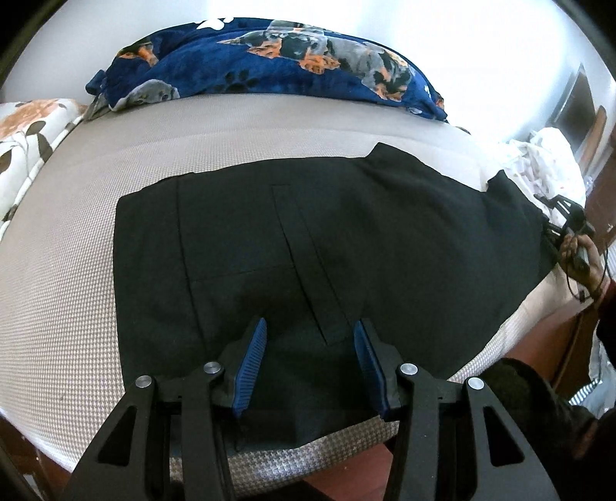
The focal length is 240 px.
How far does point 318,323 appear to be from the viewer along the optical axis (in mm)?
122

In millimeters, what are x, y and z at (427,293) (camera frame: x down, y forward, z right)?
(23, 147, 82)

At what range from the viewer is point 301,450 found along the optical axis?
0.315 ft

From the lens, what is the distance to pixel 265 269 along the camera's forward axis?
0.430ft

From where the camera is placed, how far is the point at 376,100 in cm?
43.6

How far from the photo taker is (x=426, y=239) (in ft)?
0.569

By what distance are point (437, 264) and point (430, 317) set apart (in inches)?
1.79

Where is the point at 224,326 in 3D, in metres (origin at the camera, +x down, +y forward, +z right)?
(0.033, 0.110, -0.042)

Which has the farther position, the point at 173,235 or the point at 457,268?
the point at 457,268

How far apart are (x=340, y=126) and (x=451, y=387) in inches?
14.17

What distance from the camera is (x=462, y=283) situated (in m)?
0.157

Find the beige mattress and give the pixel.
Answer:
(57,269)

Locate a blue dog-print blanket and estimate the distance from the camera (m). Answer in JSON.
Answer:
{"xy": [270, 62], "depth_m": 0.314}

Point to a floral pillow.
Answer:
(27, 131)

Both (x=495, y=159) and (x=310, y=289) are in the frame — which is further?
(x=495, y=159)

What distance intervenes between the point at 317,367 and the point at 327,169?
0.152 m

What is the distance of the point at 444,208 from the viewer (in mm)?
200

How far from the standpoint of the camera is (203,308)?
11.1cm

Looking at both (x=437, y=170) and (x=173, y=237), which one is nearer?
(x=173, y=237)

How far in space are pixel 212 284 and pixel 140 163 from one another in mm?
196
